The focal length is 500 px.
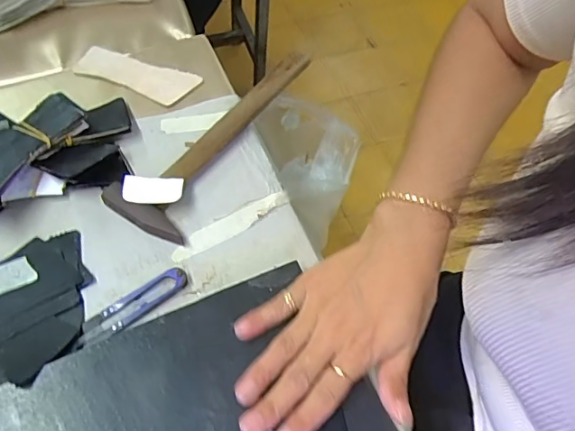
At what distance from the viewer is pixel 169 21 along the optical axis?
0.585 meters

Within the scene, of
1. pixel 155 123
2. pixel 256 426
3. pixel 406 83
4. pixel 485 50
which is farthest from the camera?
pixel 406 83

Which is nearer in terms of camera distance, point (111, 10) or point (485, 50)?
point (485, 50)

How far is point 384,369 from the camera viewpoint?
0.337 m

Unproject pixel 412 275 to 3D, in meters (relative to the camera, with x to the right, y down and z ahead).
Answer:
(0.080, 0.039, 0.334)

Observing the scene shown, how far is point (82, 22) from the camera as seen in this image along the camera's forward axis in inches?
22.64

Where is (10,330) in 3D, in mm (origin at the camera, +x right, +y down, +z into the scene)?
(-205, 85, 360)

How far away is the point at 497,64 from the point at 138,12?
0.415m

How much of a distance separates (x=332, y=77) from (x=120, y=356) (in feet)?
4.374

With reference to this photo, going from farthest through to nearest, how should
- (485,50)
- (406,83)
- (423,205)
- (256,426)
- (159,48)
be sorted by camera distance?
(406,83) > (159,48) > (485,50) > (423,205) > (256,426)

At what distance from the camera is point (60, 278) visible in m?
0.387

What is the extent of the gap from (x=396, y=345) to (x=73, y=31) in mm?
494

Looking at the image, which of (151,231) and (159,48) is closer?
(151,231)

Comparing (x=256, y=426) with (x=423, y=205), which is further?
(x=423, y=205)

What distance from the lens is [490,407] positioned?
351mm

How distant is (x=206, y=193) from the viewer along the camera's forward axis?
448 millimetres

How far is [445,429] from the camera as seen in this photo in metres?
0.383

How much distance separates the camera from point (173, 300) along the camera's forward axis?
390 millimetres

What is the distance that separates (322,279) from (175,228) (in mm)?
136

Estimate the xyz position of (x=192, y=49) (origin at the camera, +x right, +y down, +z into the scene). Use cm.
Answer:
(-10.4, -18.3, 54.5)

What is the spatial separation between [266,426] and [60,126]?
0.993 feet

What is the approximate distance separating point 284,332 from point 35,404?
0.562ft

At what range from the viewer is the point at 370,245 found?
348 millimetres
